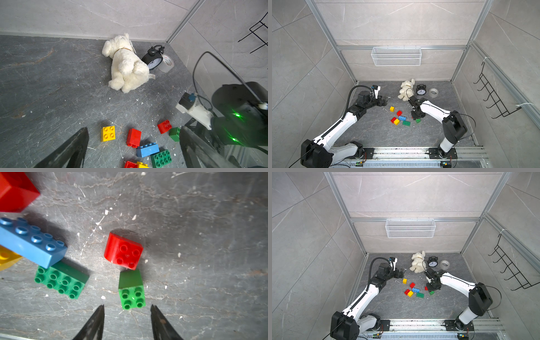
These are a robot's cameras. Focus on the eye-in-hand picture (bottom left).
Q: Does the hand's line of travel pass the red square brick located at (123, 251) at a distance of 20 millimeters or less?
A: No.
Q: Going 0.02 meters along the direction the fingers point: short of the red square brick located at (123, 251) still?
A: Yes.
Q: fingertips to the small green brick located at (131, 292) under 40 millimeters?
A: Yes.
